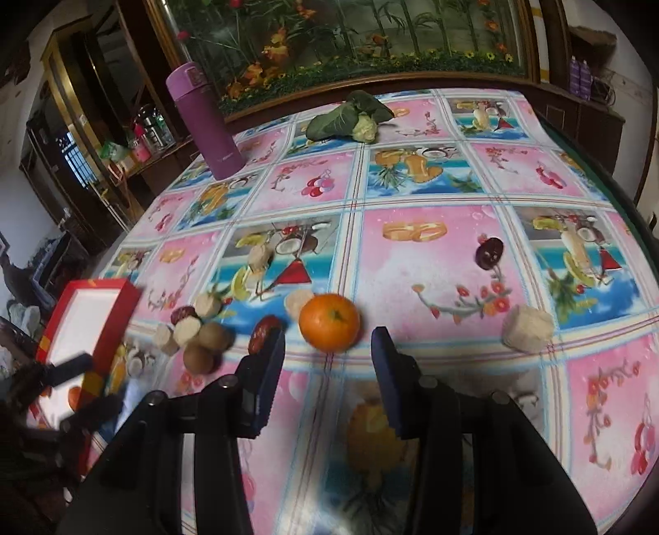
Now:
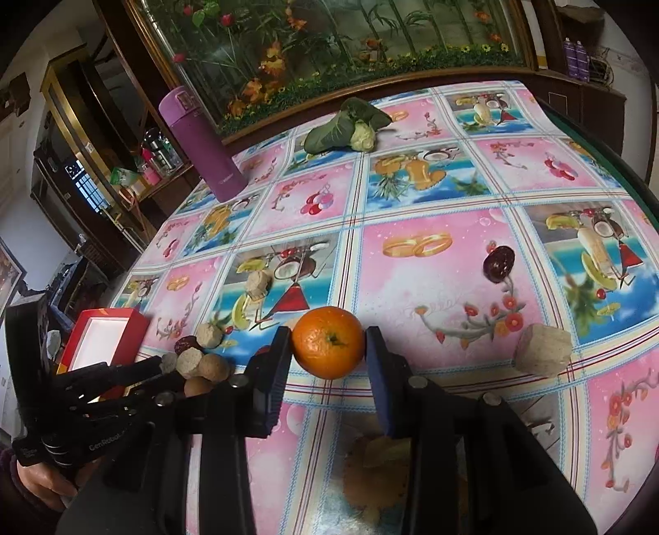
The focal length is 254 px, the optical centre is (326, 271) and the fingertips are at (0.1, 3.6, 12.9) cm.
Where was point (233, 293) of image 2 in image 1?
[232, 265]
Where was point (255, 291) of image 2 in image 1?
[257, 263]
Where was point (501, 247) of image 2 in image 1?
[492, 238]
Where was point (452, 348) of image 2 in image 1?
[446, 323]
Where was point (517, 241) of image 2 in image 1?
[506, 236]
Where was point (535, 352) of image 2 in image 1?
[521, 331]
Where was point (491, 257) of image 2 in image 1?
[483, 247]
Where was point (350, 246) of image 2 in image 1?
[351, 227]
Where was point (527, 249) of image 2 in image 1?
[515, 243]
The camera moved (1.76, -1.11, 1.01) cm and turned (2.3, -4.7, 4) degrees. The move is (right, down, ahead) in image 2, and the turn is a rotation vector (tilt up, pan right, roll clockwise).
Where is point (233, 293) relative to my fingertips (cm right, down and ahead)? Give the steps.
In image 1: (232, 265)
Lens distortion: small
With the camera's turn undone = (232, 265) rotated by (-2.3, 4.7, -4) degrees = (255, 281)
Disparity in x = 255 - 233 = 22 px
Pixels from centre = 255 - 326 = -71 px
Depth = (focal length * move right - pixels from centre * move ahead) / disparity = (254 * 1.76 - (-71) * 1.01) / 22 = (447.04 - (-71.71)) / 22 = 518.75 / 22 = 23.6 cm
Right of the camera ~ -9.1 cm
Down from the camera ~ 2.1 cm
Offset = (right, down, depth) - fingertips = (-9.1, 2.1, 23.6) - (0.1, 3.6, 12.9) = (-9.2, -1.5, 10.7) cm
Would the fingertips close on that exact spot? no
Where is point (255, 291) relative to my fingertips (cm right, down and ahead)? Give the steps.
In image 1: (257, 263)
Lens distortion: small
With the camera's turn undone = (257, 263) rotated by (-2.3, 4.7, -4) degrees = (279, 277)
Disparity in x = 279 - 255 = 24 px
Pixels from centre = 279 - 326 = -47 px
Depth = (focal length * move right - pixels from centre * move ahead) / disparity = (254 * 1.76 - (-47) * 1.01) / 24 = (447.04 - (-47.47)) / 24 = 494.51 / 24 = 20.6 cm
Right of the camera = (x - centre x) * depth / focal length = (255 - 326) * 20.6 / 254 = -5.8 cm
Down from the camera = (y - centre y) * depth / focal length = (291 - 271) * 20.6 / 254 = 1.6 cm
Offset = (right, down, depth) - fingertips = (-5.8, 1.6, 20.6) - (0.1, 3.6, 12.9) = (-5.9, -2.0, 7.7) cm
Would the fingertips close on that exact spot? no
